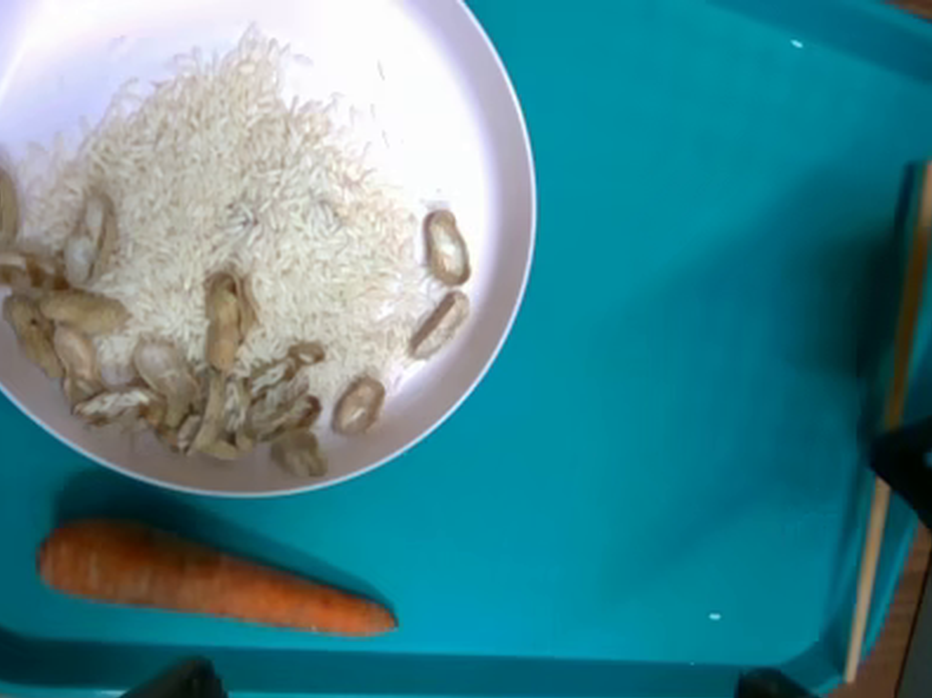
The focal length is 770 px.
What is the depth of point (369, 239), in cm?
25.9
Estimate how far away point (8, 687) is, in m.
0.260
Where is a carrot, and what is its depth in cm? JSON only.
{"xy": [109, 562], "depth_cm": 24.7}
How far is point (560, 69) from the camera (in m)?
0.273
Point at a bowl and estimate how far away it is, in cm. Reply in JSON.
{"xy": [24, 67], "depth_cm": 22.1}
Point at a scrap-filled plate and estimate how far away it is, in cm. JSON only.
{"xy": [182, 154], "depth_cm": 23.6}
